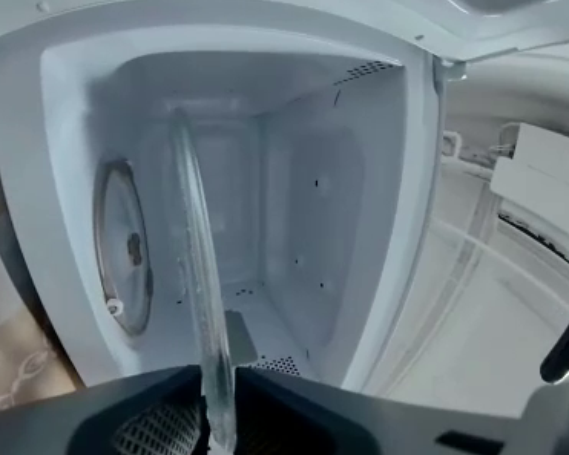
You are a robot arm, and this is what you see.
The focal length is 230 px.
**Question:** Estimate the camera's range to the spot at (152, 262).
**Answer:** It's roughly 32.2 centimeters from the lens.

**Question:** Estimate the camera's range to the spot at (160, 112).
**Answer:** It's roughly 25.8 centimeters from the lens.

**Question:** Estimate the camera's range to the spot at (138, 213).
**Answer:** It's roughly 24.5 centimeters from the lens.

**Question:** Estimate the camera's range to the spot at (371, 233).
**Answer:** It's roughly 16.1 centimeters from the lens.

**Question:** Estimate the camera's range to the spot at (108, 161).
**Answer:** It's roughly 15.3 centimeters from the lens.

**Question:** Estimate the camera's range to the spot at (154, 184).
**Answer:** It's roughly 30.7 centimeters from the lens.

